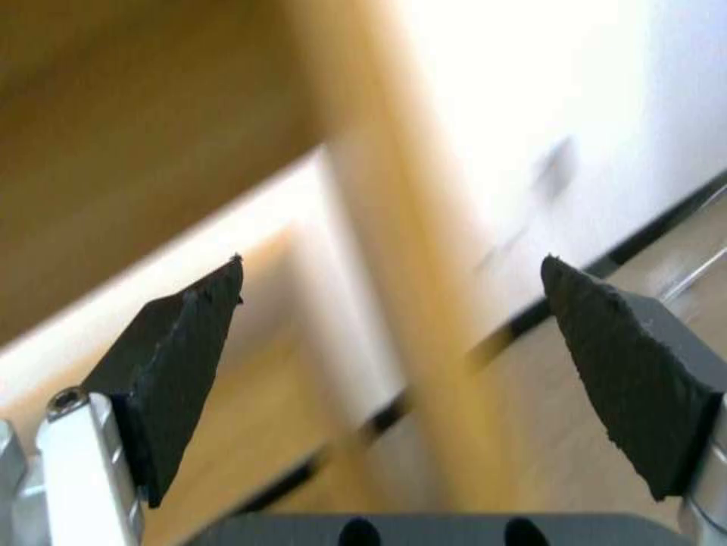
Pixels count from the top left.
Say whether point (580,208) is located less than 72 cm from the camera that shot this. no
Verify: point (244,460) has smaller depth from the camera than point (582,119). yes
Work out how much farther point (494,181) lies from the camera than point (266,453) does. About 56.7 cm further away.
Depth ordering question: point (423,24) in front of point (560,170) relative to the camera? yes
dist point (244,460) to point (423,24)? Around 74.8 cm.
